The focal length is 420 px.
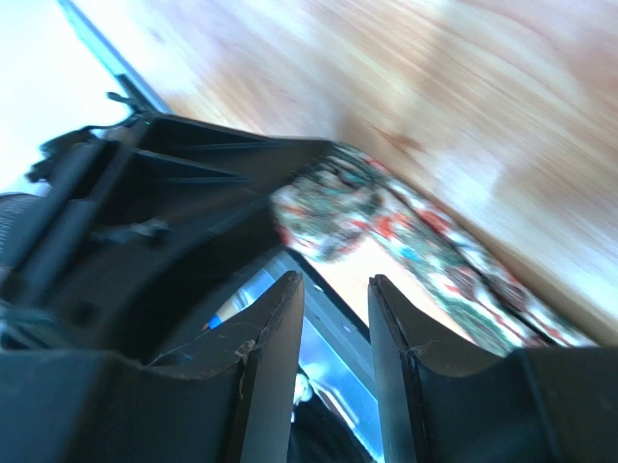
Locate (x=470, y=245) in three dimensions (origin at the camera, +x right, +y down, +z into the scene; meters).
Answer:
(0.057, 0.005, 0.144)

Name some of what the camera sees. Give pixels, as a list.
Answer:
- tie (431, 246)

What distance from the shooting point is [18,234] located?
14.9 cm

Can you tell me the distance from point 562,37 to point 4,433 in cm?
10.3

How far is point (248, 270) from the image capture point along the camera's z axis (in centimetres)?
18.6

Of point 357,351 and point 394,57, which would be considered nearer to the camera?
point 394,57

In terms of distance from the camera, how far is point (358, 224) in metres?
0.176

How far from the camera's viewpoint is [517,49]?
89 millimetres

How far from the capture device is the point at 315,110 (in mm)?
185

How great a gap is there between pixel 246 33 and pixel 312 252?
0.109 m

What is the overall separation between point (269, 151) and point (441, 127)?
0.256ft

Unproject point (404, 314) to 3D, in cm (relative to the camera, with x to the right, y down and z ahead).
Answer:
(2.3, 2.0, 9.7)

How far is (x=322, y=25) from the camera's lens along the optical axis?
0.144 meters

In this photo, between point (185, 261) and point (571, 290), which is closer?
point (571, 290)

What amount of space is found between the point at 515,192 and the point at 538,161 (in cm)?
1.4

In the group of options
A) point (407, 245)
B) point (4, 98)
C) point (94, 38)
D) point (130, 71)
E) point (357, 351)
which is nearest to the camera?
point (407, 245)

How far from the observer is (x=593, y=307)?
11.4 cm

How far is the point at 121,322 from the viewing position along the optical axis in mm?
144
